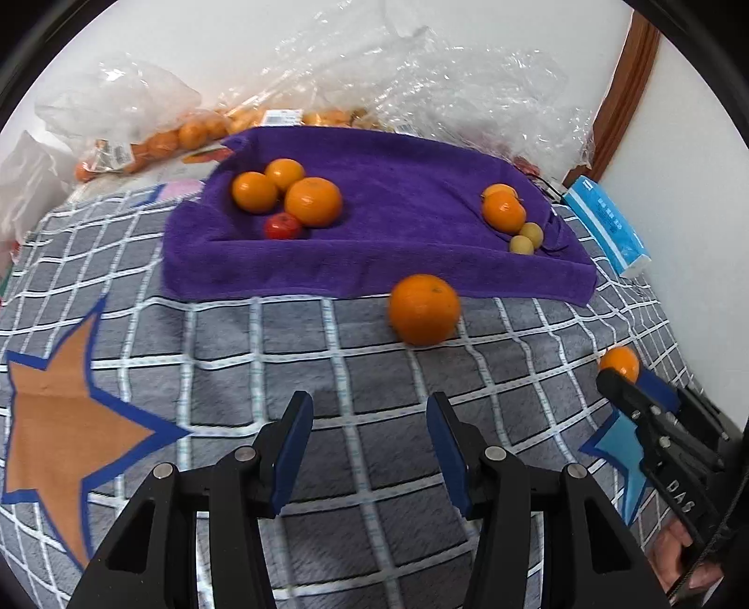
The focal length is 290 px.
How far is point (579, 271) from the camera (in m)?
0.20
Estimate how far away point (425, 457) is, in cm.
13.0
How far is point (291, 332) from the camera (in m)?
0.16
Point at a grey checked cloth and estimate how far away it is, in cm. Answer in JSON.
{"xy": [370, 531], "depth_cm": 10.3}
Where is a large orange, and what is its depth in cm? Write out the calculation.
Location: (422, 307)
Edge pixels: (388, 310), (460, 310)
Span in the image = 460 - 388 = 72 px
Actual span ≈ 4.0 cm
Distance from the camera = focal length · actual span / span in the image = 290 · 4.0 / 72 = 16.1 cm
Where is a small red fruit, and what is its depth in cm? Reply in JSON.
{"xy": [282, 225], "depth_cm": 17.5}
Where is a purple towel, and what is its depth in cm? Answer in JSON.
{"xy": [412, 193], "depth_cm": 26.0}
